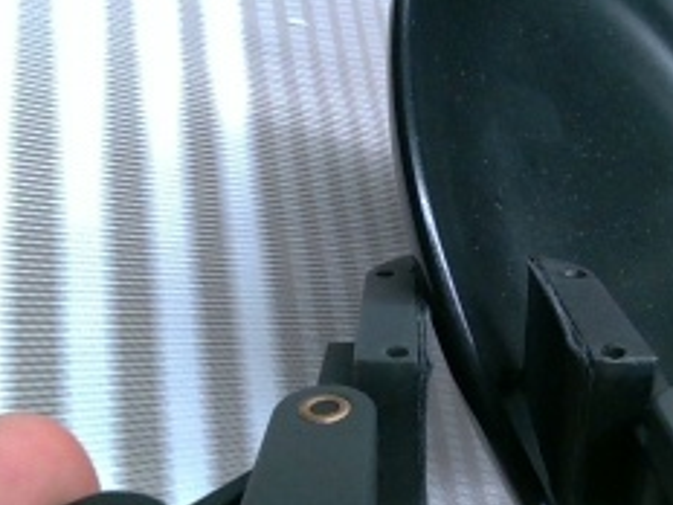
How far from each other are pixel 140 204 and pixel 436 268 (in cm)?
11.7

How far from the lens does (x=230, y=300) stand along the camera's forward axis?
190 millimetres

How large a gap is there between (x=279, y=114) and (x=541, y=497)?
0.563 feet

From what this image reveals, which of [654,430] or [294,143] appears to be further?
[294,143]

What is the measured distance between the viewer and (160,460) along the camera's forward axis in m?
0.163

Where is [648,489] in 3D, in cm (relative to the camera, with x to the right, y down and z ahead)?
(3.6, 2.7, 6.7)

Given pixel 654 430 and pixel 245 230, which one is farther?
pixel 245 230

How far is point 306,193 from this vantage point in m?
0.220

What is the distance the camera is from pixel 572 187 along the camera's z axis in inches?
6.73

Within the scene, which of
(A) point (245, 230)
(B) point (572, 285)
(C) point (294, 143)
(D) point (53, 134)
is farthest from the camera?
(C) point (294, 143)

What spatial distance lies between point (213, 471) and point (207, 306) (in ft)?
0.150

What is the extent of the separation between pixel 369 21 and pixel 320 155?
0.263 feet

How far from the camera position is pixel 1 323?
6.17 inches

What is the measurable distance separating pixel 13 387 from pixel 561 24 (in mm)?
177

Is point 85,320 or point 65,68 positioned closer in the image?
point 85,320

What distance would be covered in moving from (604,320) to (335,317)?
0.439ft

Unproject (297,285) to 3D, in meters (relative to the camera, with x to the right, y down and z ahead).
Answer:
(-0.012, 0.011, 0.204)

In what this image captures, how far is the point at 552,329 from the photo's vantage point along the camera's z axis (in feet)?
0.275

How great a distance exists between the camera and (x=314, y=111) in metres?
0.236

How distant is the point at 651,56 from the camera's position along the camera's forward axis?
20.3cm

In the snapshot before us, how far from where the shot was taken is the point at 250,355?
18.6 cm

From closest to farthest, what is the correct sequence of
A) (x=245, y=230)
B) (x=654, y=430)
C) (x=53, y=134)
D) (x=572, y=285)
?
(x=654, y=430) < (x=572, y=285) < (x=53, y=134) < (x=245, y=230)

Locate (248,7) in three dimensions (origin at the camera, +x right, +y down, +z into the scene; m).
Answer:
(-0.031, -0.089, 0.238)
